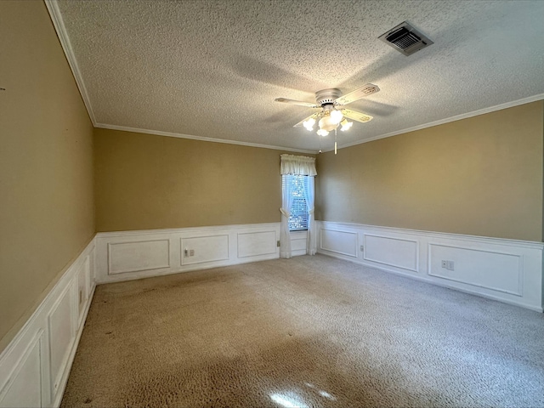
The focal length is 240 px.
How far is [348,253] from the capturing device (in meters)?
5.04

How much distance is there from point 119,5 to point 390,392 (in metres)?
2.97

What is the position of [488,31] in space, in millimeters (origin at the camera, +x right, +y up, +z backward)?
(1499, 1192, -1666)

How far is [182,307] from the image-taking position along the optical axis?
2885 millimetres

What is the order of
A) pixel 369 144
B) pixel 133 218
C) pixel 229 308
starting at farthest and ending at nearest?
pixel 369 144
pixel 133 218
pixel 229 308

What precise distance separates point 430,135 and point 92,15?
13.7ft

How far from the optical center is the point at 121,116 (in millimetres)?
3285

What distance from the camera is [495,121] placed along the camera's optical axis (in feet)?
10.0

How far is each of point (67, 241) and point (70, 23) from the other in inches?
59.2

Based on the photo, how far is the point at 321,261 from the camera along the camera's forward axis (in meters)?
5.00

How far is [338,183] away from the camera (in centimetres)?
529

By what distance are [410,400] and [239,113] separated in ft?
10.7

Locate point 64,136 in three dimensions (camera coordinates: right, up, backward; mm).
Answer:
(-1554, 505, -1798)

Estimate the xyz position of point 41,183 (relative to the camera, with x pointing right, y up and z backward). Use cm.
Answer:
(-123, 11, -128)

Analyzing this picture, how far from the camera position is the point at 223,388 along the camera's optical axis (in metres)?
1.63

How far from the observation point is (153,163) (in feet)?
13.3

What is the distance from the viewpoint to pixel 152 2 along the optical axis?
4.68 feet

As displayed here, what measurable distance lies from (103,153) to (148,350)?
9.94 ft

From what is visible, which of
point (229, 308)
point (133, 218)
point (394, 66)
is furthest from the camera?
point (133, 218)

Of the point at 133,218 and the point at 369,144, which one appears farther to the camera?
the point at 369,144

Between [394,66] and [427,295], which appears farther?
[427,295]

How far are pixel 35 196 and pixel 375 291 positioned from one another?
365cm

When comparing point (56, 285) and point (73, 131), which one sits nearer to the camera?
point (56, 285)
